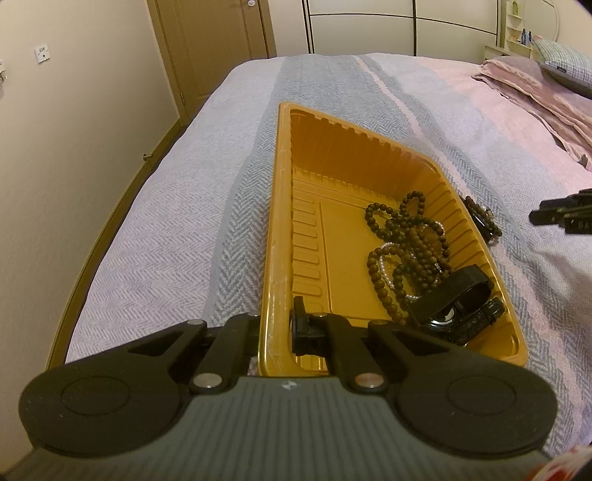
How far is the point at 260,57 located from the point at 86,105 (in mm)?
1366

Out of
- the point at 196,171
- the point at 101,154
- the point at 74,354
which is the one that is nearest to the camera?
the point at 74,354

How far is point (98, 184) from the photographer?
123.9cm

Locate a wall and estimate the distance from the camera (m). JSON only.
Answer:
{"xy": [73, 148], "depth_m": 1.009}

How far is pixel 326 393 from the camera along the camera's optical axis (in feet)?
0.185

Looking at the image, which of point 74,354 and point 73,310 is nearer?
point 74,354

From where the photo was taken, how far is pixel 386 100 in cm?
60.0

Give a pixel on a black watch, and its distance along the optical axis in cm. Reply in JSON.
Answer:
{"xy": [458, 303], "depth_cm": 19.0}

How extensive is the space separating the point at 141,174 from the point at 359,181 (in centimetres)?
175.0

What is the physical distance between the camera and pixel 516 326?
15.4 centimetres

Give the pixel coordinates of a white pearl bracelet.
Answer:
[383, 268]

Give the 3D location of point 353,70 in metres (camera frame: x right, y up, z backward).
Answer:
(0.223, 0.592, -0.837)

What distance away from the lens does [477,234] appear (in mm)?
229

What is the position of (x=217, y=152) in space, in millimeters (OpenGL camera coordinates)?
(-127, 149, -456)

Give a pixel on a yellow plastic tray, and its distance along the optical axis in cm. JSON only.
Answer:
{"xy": [281, 207], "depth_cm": 15.5}

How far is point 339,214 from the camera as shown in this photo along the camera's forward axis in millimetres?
275

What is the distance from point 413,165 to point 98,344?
1.363ft

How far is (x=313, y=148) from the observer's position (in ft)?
0.968

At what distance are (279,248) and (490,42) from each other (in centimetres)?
288.1

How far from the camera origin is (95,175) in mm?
1203

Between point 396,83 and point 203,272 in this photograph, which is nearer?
point 203,272

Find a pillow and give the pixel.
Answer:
(567, 63)
